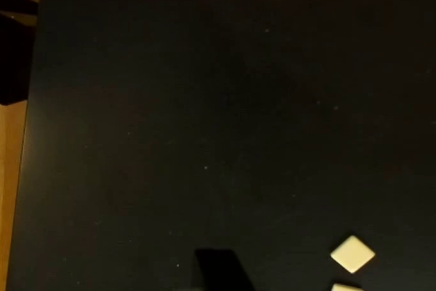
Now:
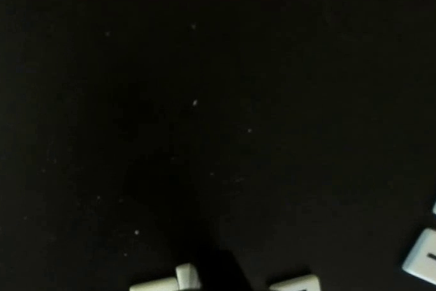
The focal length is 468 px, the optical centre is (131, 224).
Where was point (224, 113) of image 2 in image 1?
[187, 262]
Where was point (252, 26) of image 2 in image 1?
[192, 223]
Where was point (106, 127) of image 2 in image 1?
[131, 274]
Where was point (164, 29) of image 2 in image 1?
[149, 230]
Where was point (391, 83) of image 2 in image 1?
[275, 239]
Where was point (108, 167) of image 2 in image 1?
[136, 290]
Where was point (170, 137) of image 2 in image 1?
[163, 275]
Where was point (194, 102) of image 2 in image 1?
[171, 259]
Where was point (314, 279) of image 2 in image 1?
out of view
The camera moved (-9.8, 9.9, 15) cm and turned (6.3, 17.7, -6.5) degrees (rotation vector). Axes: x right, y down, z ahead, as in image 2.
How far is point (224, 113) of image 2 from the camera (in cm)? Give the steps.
Same point in image 1: (187, 262)
Lens distortion: small
Corrected for the turn = (187, 262) rotated by (-6.3, -17.7, 6.5) degrees = (33, 314)
Parallax in y = 314 - 113 = 201 px
Pixels from centre = 314 - 224 = 90 px
Depth = (focal length × move down - pixels from centre × move ahead) / parallax = (468 × 9.9 - 90 × 15) / 201 = (4633.2 - 1350) / 201 = 3283.2 / 201 = 16.3 cm
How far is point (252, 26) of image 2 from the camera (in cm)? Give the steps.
Same point in image 1: (192, 223)
Lens distortion: small
Corrected for the turn = (192, 223) rotated by (-6.3, -17.7, 6.5) degrees = (43, 274)
Parallax in y = 274 - 26 = 248 px
Pixels from centre = 274 - 224 = 50 px
Depth = (focal length × move down - pixels from centre × move ahead) / parallax = (468 × 9.9 - 50 × 15) / 248 = (4633.2 - 750) / 248 = 3883.2 / 248 = 15.7 cm
